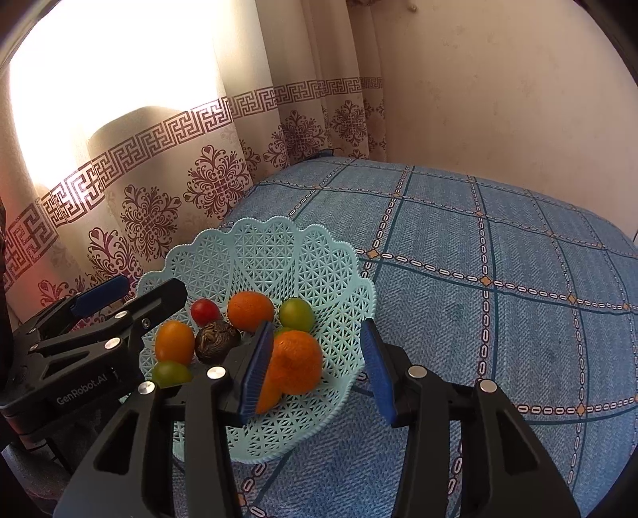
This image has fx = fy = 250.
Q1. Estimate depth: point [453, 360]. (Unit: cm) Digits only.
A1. 16

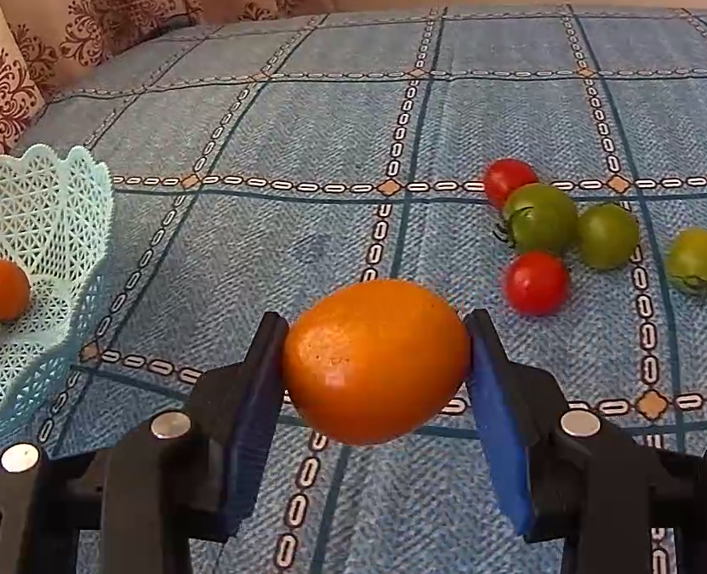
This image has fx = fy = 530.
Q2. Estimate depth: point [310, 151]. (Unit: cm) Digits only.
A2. 31

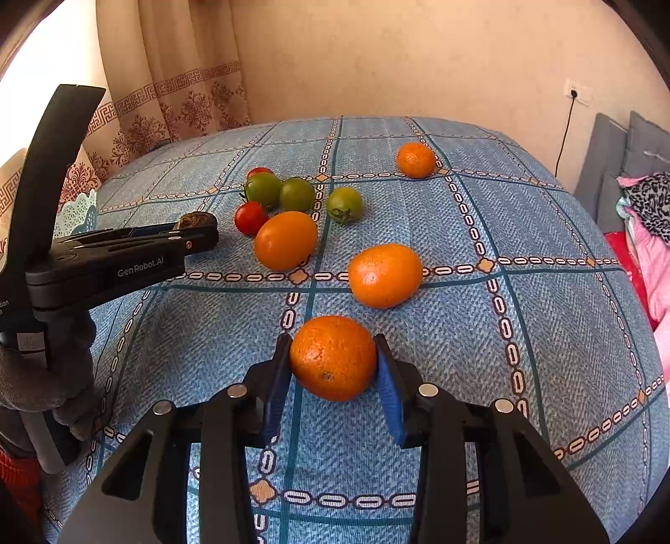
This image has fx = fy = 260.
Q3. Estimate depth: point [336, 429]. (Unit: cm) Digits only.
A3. 10

